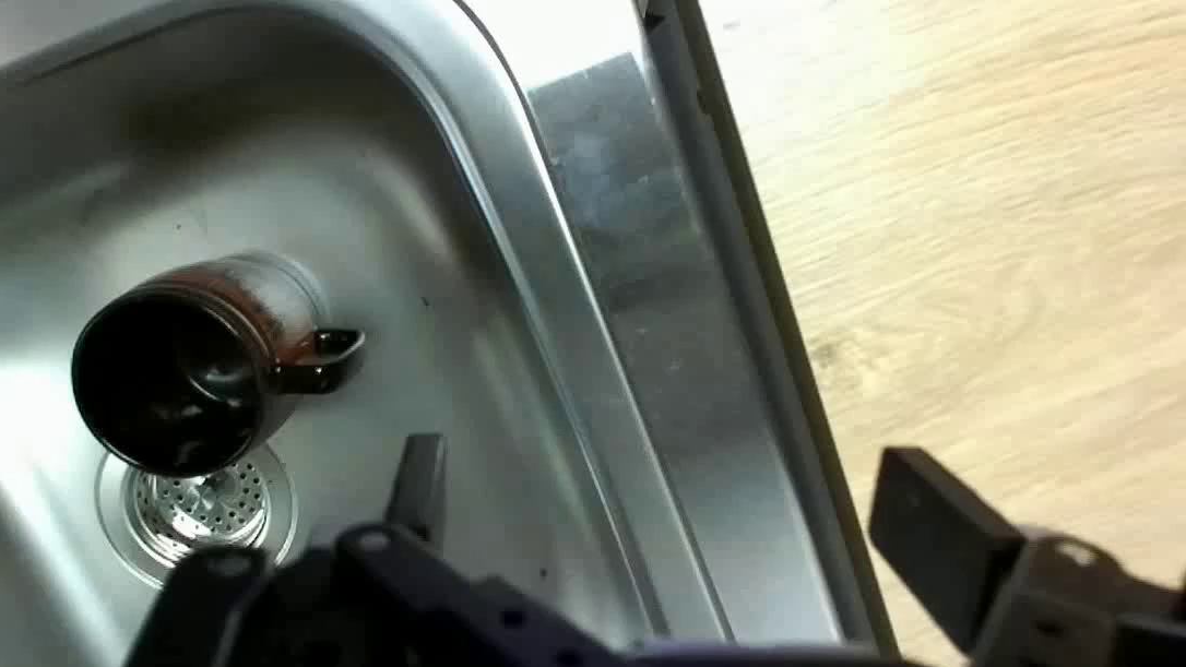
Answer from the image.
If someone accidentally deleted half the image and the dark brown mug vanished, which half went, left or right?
left

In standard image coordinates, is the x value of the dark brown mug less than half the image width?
yes

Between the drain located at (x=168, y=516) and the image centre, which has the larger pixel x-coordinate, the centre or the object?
the centre

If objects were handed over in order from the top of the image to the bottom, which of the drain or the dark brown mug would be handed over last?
the drain

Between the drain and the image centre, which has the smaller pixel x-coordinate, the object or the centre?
the object

